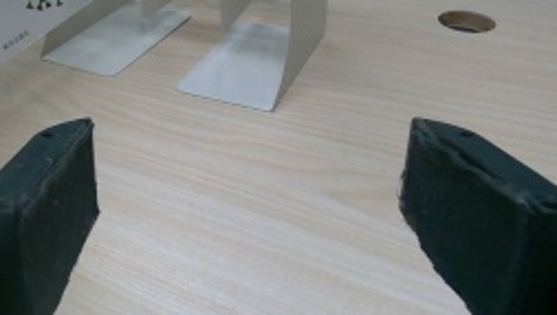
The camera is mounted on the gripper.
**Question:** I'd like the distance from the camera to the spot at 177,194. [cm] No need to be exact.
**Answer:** It's 28 centimeters away.

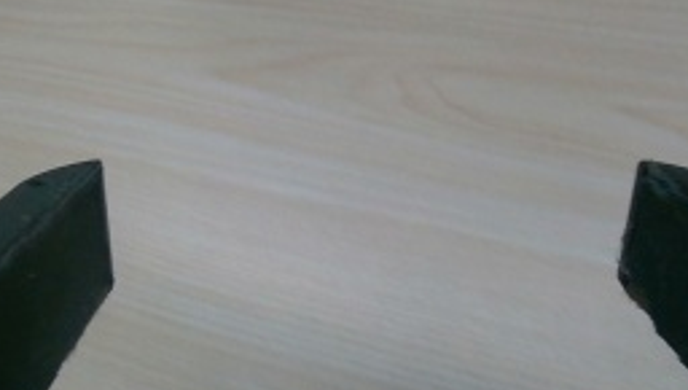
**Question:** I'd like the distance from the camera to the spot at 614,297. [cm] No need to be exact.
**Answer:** It's 17 centimeters away.

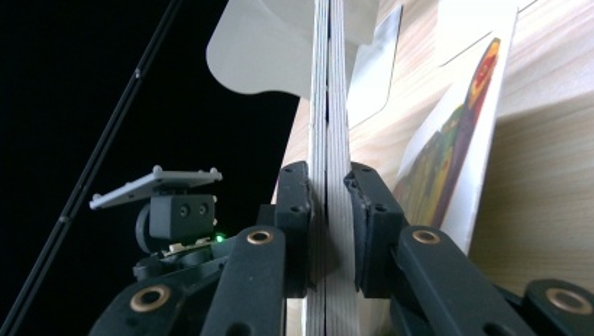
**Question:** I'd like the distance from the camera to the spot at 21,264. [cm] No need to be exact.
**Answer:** It's 72 centimeters away.

